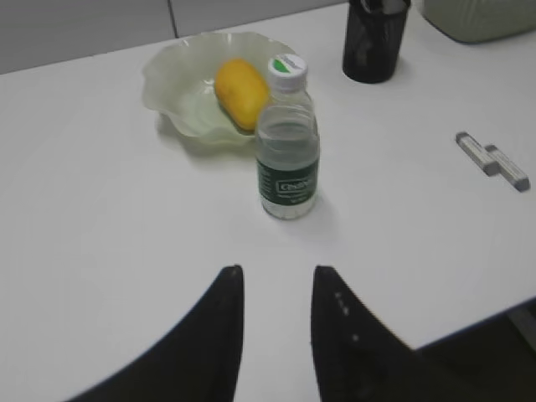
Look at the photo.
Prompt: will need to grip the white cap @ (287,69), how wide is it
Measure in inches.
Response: I'd put it at 1.2 in.

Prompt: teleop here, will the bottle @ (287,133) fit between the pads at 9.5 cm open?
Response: yes

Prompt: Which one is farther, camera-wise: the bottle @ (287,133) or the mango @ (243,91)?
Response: The more distant is the mango.

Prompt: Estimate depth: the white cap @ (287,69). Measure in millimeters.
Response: 319 mm.

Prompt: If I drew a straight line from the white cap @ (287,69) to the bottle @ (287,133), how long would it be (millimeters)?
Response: Close to 56 mm.

